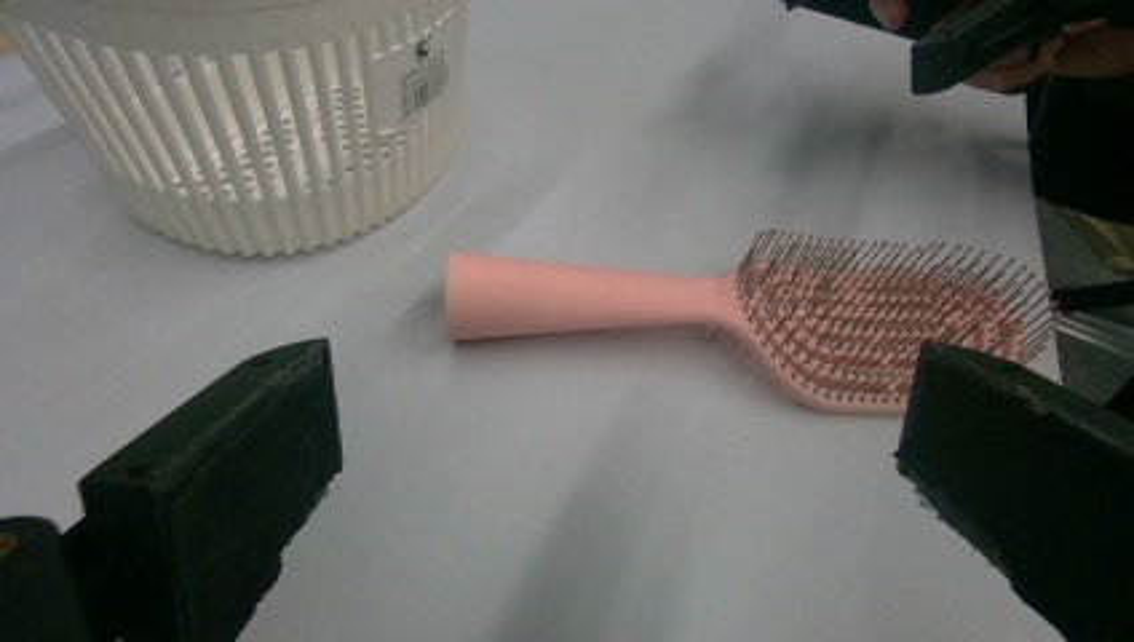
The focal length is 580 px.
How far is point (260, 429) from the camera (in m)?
0.07
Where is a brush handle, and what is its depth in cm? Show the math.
Position in the image: (514, 298)
Endpoints: (447, 296), (728, 296)
Apparent size = 728 − 447 = 281 px
Real size ≈ 9.8 cm
Depth = focal length × real size / apparent size = 580 × 9.8 / 281 = 20.2 cm
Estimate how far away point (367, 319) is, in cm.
20.8
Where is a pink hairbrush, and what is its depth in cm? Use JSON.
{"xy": [833, 306], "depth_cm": 22.5}
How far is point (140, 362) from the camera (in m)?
0.18
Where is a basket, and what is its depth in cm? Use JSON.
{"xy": [260, 113], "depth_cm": 18.6}
